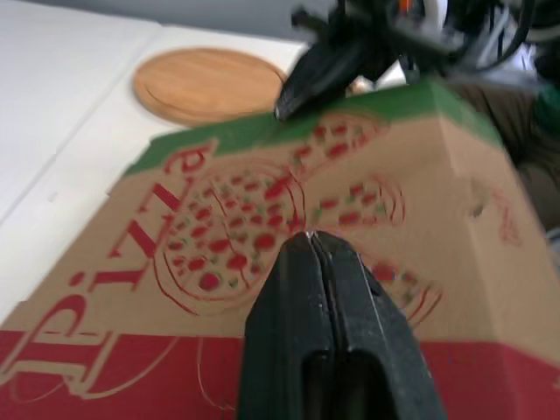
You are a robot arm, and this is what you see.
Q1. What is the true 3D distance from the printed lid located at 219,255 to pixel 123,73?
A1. 38.4 centimetres.

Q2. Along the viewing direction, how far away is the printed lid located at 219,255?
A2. 15.3 centimetres.

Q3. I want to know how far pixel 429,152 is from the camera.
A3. 15.3 centimetres.

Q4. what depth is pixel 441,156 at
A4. 14.9 centimetres.

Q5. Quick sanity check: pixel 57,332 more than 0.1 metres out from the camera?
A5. Yes.

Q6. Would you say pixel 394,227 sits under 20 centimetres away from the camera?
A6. Yes.

